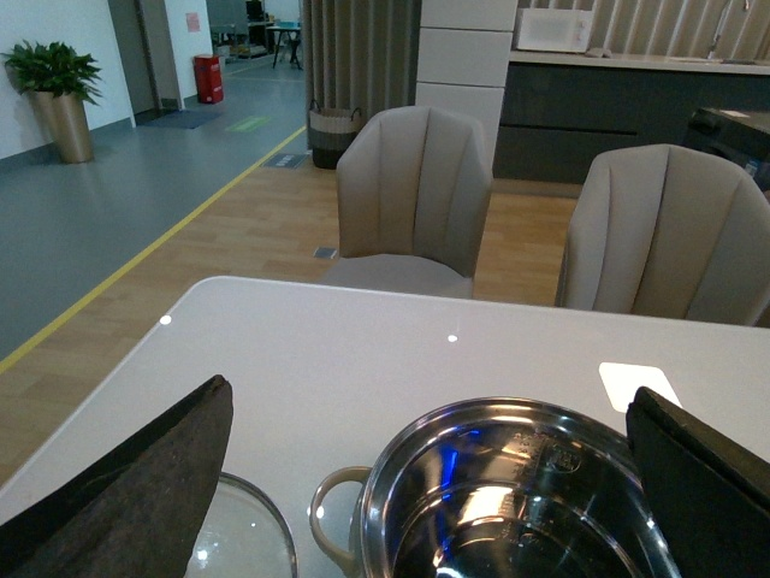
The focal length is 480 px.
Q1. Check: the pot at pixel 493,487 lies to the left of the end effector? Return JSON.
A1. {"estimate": false}

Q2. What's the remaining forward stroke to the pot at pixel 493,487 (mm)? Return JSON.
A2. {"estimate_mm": 190}

